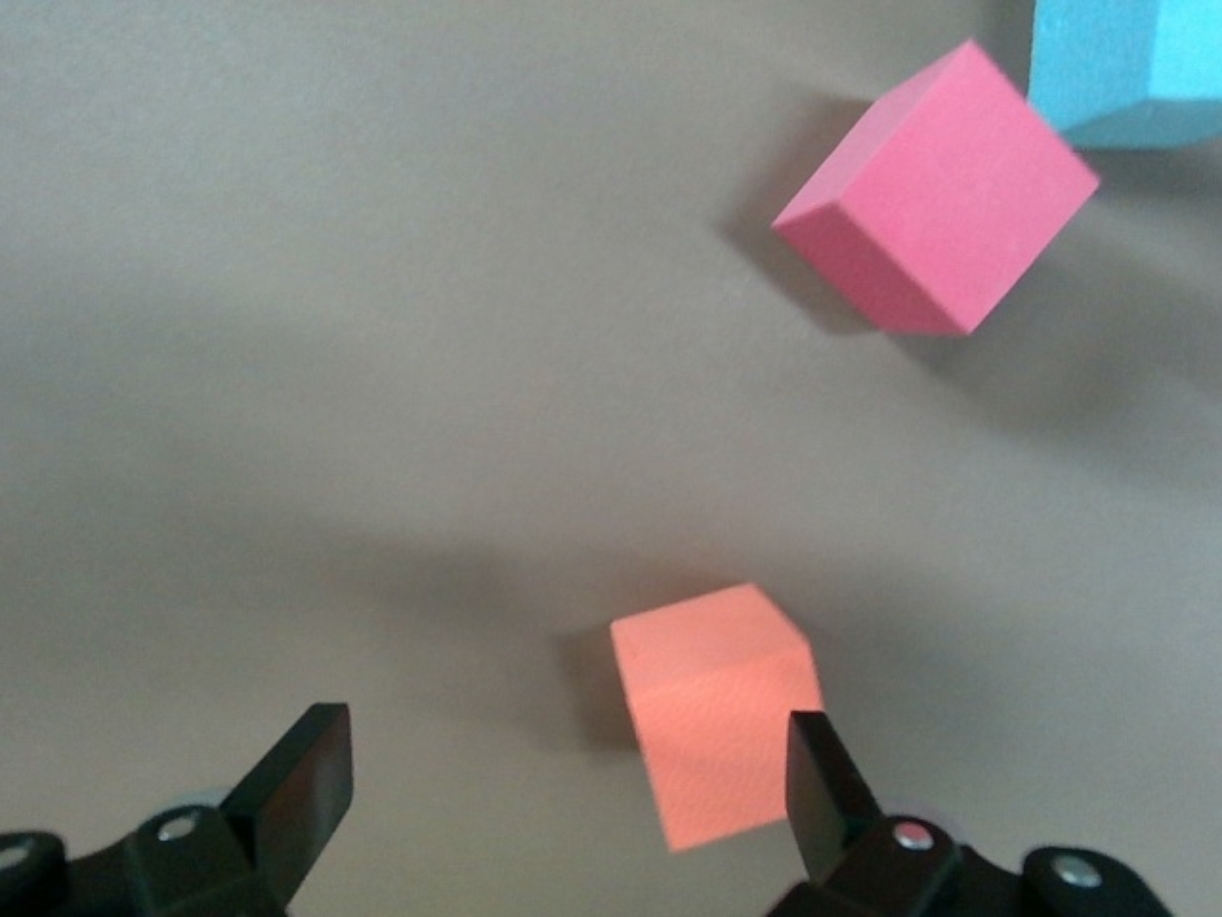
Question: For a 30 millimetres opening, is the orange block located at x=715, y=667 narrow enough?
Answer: No

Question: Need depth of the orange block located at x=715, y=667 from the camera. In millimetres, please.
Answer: 229 millimetres

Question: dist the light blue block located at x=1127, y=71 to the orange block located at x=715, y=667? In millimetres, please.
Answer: 224 millimetres

